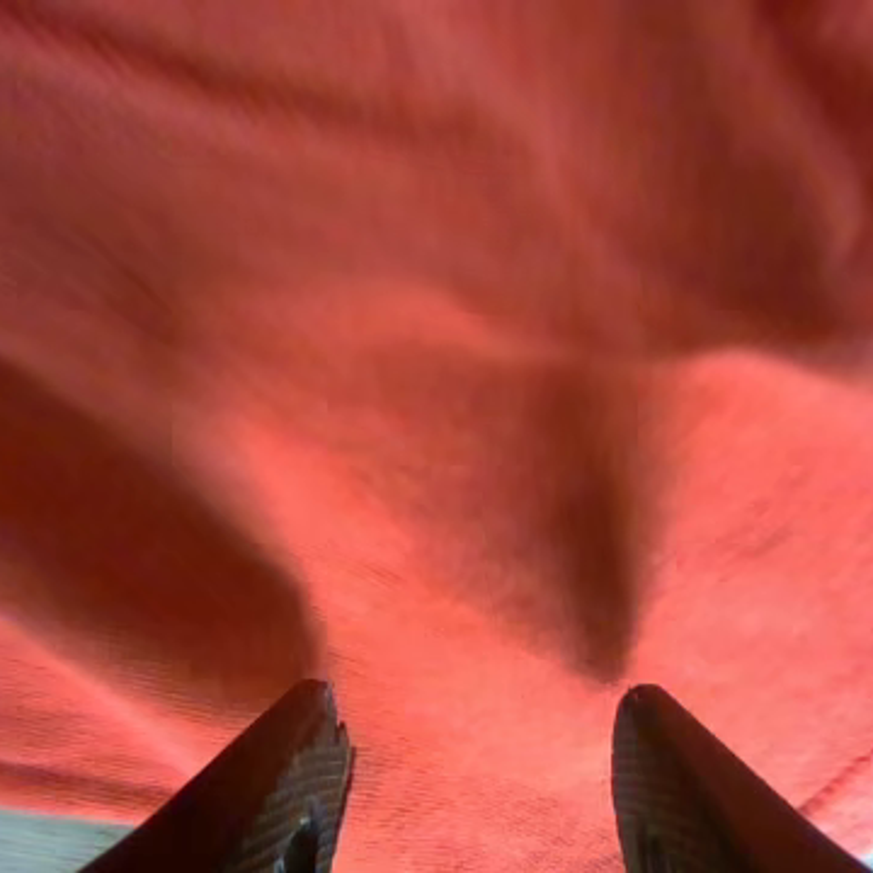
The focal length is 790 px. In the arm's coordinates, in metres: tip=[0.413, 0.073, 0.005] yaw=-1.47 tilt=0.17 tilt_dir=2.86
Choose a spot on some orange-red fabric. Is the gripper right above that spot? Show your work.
Orange-red fabric: pixel (491, 360)
Going straight down, the gripper lands at: (480, 646)
Gap right in the image: about 0.000 m
Gap up in the image: about 0.042 m
Image right, in the arm's axes = (cos(yaw), sin(yaw)) = (cos(-1.47), sin(-1.47)) = (0.101, -0.995)
Image up, in the arm's axes = (-sin(yaw), cos(yaw)) = (0.995, 0.101)
Move = gap right * image right + gap up * image up = 0.000 * (0.101, -0.995) + 0.042 * (0.995, 0.101) = (0.042, 0.004) m
Goal = tip + move = (0.413, 0.073) + (0.042, 0.004) = (0.455, 0.077) m
Length of the move = sqrt(0.042^2 + 0.004^2) = 0.042 m
Lined up (within 0.02 m)? 0.042 >= 0.02, so no
